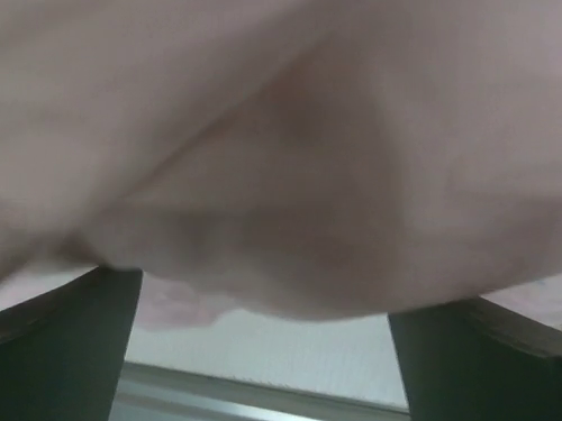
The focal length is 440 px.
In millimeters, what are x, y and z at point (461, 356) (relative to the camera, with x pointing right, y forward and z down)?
(38, 92, 30)

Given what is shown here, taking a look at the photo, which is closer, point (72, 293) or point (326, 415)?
point (72, 293)

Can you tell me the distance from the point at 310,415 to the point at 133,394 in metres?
0.13

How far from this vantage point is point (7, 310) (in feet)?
0.30

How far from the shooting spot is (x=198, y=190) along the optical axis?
0.12m

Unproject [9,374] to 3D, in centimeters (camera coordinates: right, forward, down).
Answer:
(-4.6, 7.2, 2.8)

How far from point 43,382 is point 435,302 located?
0.292 ft

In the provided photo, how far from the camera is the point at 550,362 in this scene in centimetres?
6.5

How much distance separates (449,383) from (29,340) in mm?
88

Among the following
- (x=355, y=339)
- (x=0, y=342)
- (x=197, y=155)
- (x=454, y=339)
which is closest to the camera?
(x=0, y=342)

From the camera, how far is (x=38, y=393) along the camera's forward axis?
0.269 feet

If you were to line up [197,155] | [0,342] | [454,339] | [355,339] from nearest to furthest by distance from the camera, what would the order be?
1. [0,342]
2. [454,339]
3. [197,155]
4. [355,339]

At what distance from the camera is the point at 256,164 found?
0.12 metres

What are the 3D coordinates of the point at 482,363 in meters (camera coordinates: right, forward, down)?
(0.038, 0.083, 0.029)

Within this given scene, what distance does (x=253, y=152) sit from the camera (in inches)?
4.90

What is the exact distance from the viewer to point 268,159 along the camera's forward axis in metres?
0.12

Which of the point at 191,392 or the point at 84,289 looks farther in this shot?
the point at 191,392

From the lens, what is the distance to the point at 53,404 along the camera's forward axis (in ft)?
0.29

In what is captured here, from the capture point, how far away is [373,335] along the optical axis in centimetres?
27.7

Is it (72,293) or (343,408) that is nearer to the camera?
(72,293)

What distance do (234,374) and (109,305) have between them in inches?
7.71

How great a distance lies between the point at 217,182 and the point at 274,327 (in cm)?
18.1
